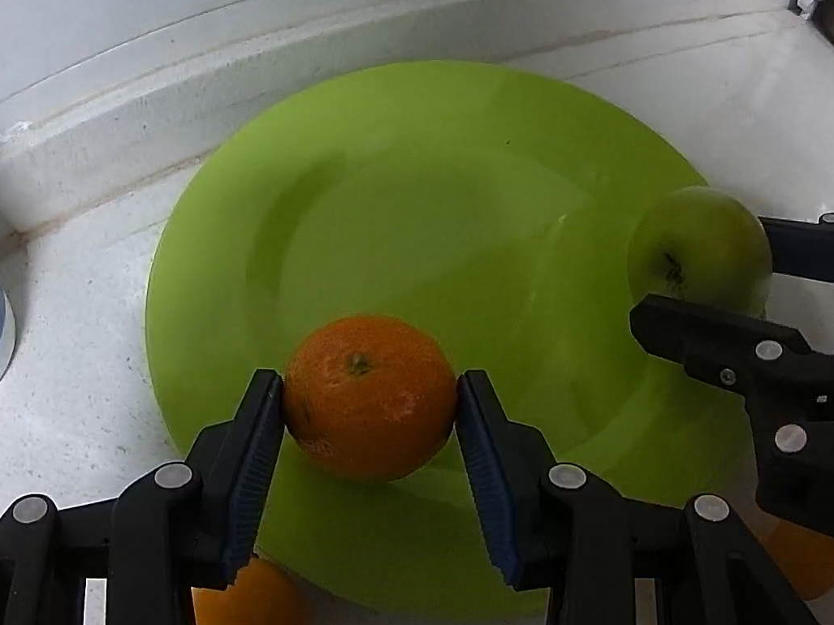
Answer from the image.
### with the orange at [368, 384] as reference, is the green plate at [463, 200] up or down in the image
Up.

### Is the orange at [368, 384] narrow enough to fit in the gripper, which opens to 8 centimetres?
Yes.

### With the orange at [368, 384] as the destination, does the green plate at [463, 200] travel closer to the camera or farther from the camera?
Closer.

